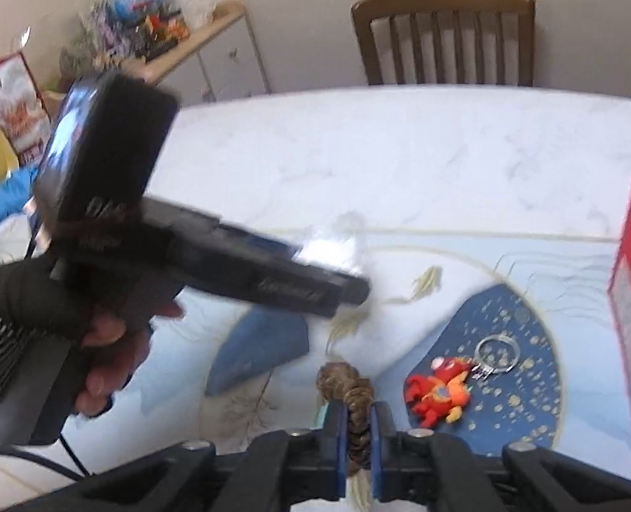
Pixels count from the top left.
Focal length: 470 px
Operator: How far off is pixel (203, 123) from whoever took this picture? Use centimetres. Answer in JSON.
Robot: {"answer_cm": 68.8}
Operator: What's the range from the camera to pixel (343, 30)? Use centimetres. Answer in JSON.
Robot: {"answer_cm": 120.7}
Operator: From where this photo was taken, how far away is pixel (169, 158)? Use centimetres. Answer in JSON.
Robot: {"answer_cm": 63.0}
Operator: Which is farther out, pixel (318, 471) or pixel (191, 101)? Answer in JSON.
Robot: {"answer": "pixel (191, 101)"}
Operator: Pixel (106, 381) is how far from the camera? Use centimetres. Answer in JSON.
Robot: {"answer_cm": 21.3}
